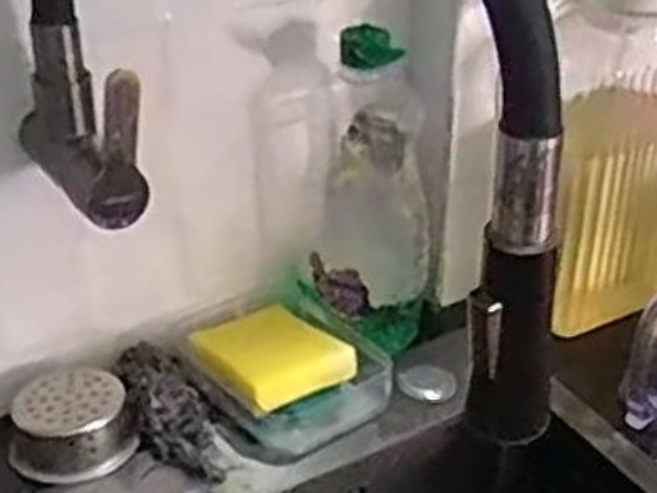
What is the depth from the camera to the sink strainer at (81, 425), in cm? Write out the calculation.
Opposite edges: (10, 435), (139, 435)
Real span parallel to the image plane ~ 7.6 cm
Span in pixels = 139 - 10 = 129 px
Focal length ~ 1060 px
Depth = focal length * real span / span in pixels = 1060 * 7.6 / 129 = 62.4 cm
